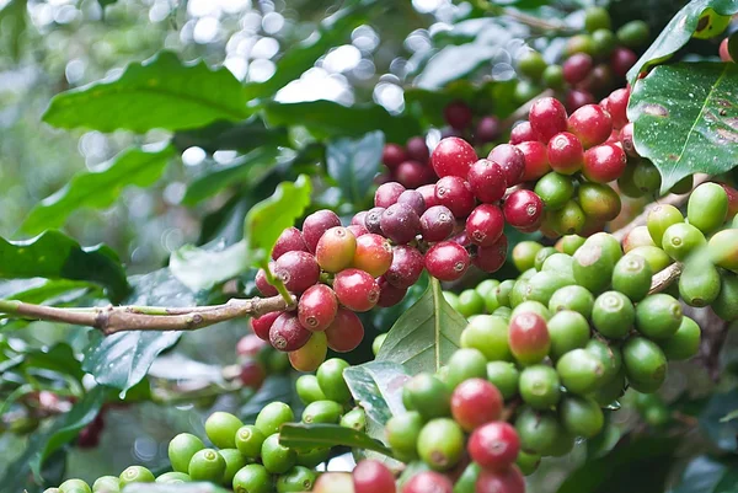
What is the depth separation between the green coffee cherry at column 643, row 364 and the ripe coffee berry at column 453, row 157, the farther of the two, in cm? Number only.
Answer:
6.4
From this vantage point, how far off is the red coffee cherry at column 447, row 261, in cm? Number only.
Answer:
33.8
Based on this photo, what's the distance between the red coffee cherry at column 447, row 261 and the ripe coffee berry at column 453, row 157, in cm? Number only.
Answer:
4.0
From where this photo was taken, how far away is the green leaf at column 151, row 98, in cm? Number only.
Answer:
49.7
